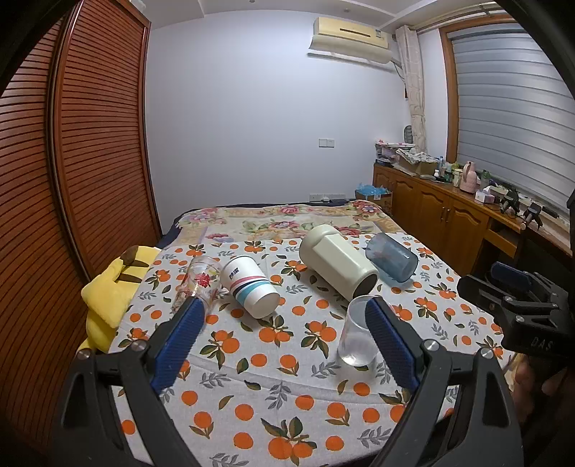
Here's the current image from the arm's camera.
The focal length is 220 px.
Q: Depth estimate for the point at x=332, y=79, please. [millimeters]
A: 1792 millimeters
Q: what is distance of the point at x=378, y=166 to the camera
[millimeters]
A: 2184 millimeters
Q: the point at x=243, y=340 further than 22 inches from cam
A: no
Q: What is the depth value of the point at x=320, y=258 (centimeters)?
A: 36.1 centimeters
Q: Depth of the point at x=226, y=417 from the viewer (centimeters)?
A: 17.1 centimeters
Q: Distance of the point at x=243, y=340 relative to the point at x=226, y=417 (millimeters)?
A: 117 millimeters
